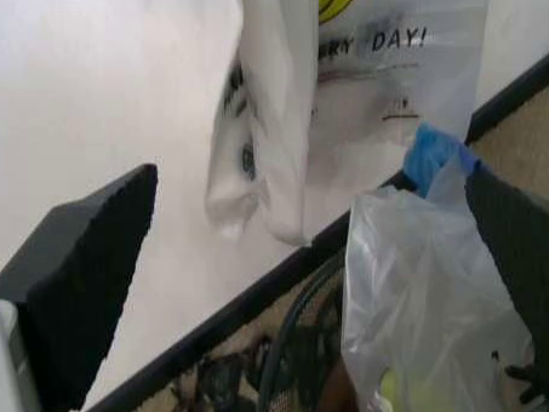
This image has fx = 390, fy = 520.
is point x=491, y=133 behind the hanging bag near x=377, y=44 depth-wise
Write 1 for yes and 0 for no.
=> 1
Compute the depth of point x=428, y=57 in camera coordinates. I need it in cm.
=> That's 37.8 centimeters.
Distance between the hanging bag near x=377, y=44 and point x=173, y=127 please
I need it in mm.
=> approx 210 millimeters
